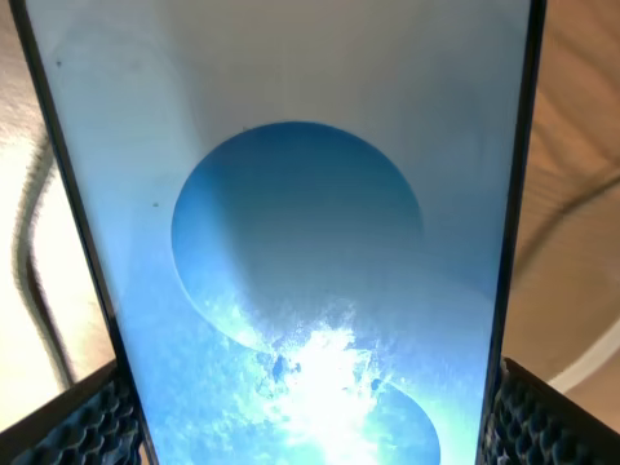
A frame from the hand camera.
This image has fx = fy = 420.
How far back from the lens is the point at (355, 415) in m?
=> 0.079
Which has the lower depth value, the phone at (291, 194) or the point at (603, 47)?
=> phone at (291, 194)
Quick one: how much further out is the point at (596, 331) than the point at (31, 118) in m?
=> 0.258
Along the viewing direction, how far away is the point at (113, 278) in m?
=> 0.071
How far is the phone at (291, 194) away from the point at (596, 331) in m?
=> 0.427
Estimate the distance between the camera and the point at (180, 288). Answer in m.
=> 0.071
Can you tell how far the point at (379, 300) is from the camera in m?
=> 0.071
